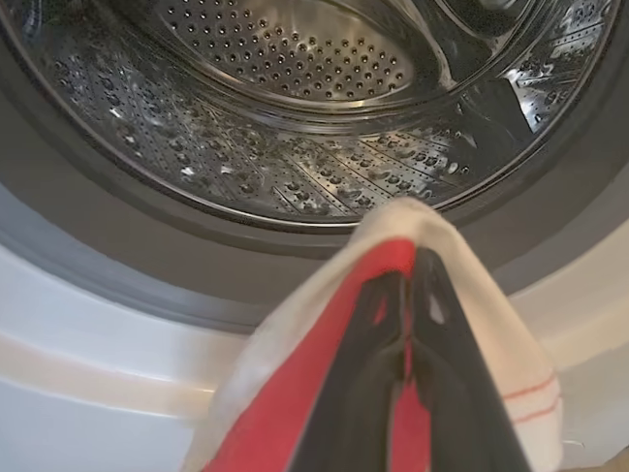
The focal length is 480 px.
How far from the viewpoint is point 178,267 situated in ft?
0.934

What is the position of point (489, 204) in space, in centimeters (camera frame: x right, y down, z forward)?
(10.9, -2.0, 28.8)

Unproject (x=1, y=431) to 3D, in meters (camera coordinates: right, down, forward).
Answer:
(-0.207, 0.131, 0.372)

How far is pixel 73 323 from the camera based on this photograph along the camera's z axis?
29.6cm

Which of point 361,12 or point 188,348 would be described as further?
point 361,12

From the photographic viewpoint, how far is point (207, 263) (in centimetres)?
29.7

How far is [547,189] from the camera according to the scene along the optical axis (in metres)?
0.246

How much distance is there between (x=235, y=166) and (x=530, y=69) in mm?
323

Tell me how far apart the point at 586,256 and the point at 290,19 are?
1.348 feet

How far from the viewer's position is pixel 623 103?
187 millimetres

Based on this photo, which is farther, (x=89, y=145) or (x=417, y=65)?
(x=417, y=65)

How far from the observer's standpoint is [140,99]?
1.607ft

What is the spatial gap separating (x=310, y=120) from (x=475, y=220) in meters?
0.348

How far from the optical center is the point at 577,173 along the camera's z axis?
0.223 metres

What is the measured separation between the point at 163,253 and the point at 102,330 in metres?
0.058

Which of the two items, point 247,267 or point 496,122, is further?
point 496,122

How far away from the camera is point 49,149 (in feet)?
0.863

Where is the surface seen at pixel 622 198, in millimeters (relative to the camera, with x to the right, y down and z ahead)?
(150, -18, 210)

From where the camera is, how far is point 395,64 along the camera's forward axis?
0.545 m

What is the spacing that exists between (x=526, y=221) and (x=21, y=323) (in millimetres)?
283

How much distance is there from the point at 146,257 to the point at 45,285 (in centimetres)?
4.9
